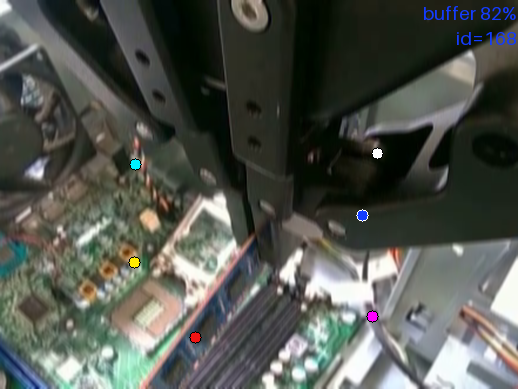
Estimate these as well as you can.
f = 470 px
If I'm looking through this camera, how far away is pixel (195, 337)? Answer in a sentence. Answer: In this image, the depth of pixel (195, 337) is roughly 14.6 centimeters.
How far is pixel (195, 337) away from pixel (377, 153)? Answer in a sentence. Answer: The real-world distance between pixel (195, 337) and pixel (377, 153) is approximately 8.3 centimeters.
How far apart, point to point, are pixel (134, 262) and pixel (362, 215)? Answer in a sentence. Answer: Pixel (134, 262) and pixel (362, 215) are 26.4 centimeters apart.
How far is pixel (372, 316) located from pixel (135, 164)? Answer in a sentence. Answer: The Euclidean distance from pixel (372, 316) to pixel (135, 164) measures 23.5 centimeters.
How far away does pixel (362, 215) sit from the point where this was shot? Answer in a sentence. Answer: Measured from the camera, pixel (362, 215) is 9.9 centimeters away.
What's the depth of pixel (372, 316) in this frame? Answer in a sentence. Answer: Seen from the camera, pixel (372, 316) lies at a depth of 27.6 centimeters.
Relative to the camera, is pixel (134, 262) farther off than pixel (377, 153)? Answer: yes
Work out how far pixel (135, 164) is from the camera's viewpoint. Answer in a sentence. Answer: From the lens, pixel (135, 164) is about 40.0 centimeters away.
